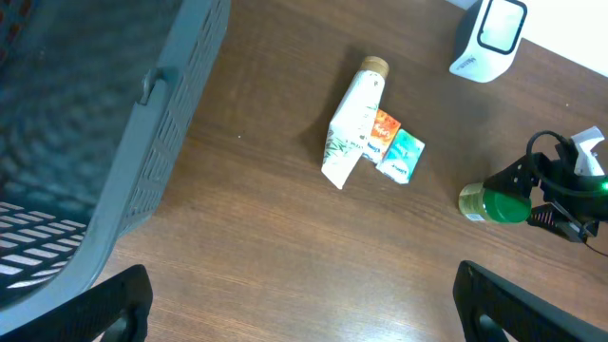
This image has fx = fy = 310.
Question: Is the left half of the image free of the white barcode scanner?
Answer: yes

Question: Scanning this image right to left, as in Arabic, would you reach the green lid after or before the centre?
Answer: before

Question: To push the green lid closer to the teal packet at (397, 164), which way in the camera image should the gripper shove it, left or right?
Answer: left

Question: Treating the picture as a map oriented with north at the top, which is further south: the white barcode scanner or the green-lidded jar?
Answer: the green-lidded jar

